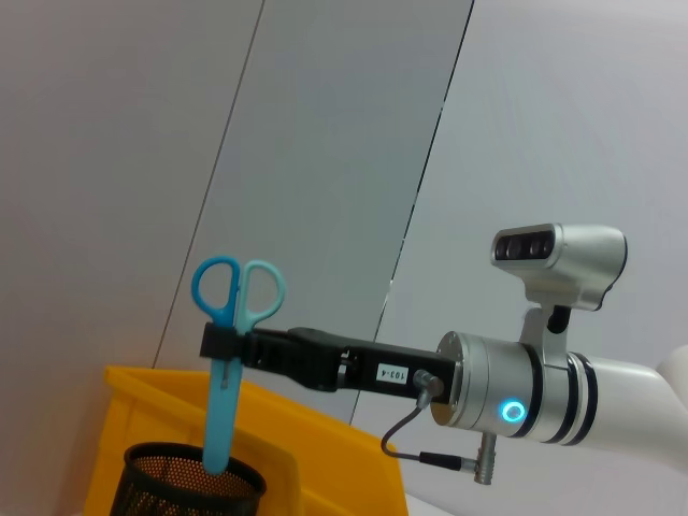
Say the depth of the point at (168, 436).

45.3 cm

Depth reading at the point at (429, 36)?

82.4 cm

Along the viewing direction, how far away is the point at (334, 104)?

68.5 cm

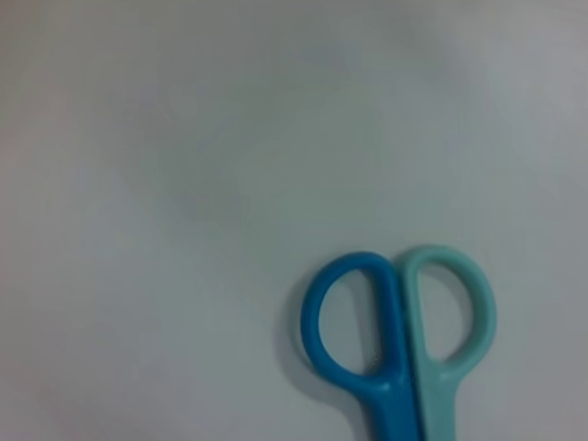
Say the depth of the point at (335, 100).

20.6 cm

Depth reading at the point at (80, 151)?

18.8 cm

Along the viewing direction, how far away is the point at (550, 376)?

21.3 cm

